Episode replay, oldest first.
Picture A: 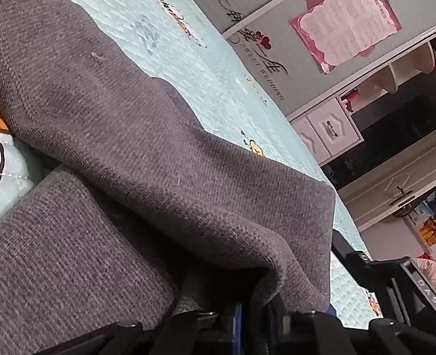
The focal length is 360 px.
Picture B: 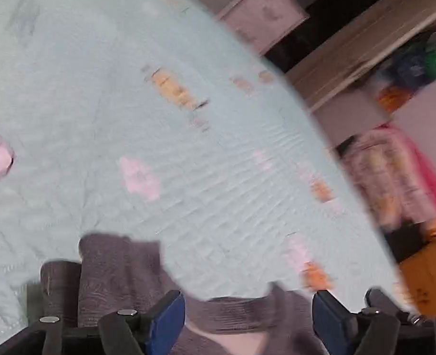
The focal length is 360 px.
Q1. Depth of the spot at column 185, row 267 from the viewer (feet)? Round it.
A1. 1 foot

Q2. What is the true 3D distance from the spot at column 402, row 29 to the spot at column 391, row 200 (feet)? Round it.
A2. 5 feet

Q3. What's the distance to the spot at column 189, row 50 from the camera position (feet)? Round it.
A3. 2 feet

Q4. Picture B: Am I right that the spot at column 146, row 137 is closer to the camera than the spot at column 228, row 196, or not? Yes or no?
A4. yes

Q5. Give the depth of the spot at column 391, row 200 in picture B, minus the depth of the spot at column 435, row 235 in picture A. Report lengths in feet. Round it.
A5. -3 feet

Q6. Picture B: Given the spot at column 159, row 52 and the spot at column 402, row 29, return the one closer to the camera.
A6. the spot at column 159, row 52

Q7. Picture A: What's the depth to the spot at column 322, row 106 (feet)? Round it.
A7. 7 feet

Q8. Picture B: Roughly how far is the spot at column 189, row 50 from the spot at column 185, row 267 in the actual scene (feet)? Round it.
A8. 2 feet

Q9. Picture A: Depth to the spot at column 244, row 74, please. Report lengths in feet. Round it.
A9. 3 feet

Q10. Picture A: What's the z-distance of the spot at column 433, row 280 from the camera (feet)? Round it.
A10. 5 feet

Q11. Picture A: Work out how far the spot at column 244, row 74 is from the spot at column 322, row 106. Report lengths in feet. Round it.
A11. 5 feet

